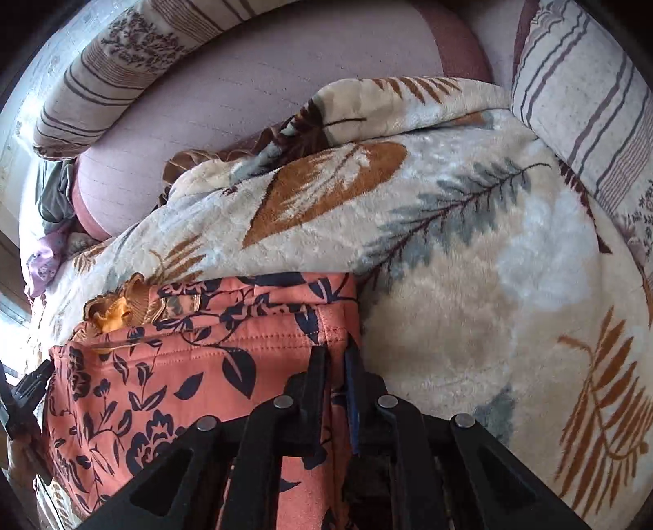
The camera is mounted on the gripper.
**Depth ordering question: pixel (287, 320) in front of pixel (388, 199) relative to the camera? Return a boolean.**
True

**Between pixel (449, 393) and pixel (388, 199), how far is it?**
About 146 mm.

**Guess how far pixel (449, 393) is from the lens.**
About 112 mm.

**Which is further into the scene, pixel (304, 230) or pixel (476, 252)?**
Pixel (304, 230).

**What's the camera depth reading for pixel (187, 405)?**
About 114 mm.

**Pixel (152, 326) closer than 60 mm to the lens? Return a boolean.**
False

**How far off is pixel (304, 230) from pixel (287, 320)?**
About 90 mm.

